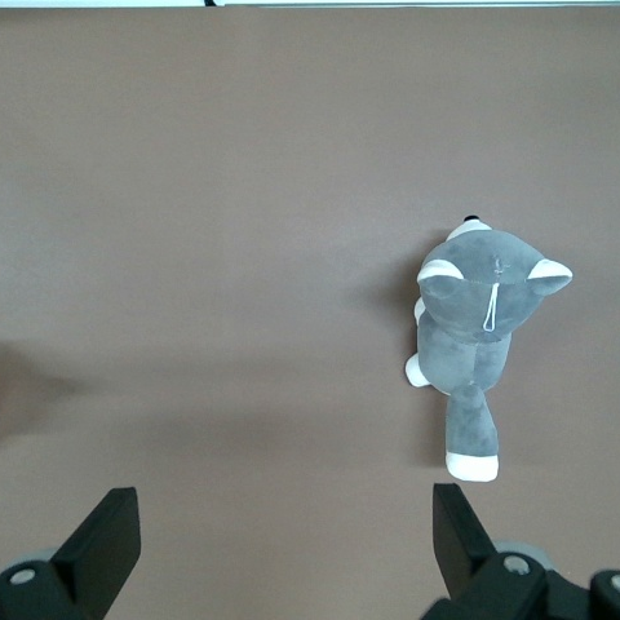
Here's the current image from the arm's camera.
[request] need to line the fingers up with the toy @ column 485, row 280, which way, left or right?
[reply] right
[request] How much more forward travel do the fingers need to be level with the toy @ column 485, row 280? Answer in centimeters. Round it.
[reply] approximately 30 cm
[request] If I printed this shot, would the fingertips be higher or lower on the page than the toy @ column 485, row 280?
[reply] lower
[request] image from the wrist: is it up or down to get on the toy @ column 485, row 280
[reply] up
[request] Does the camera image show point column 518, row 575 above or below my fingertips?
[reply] below
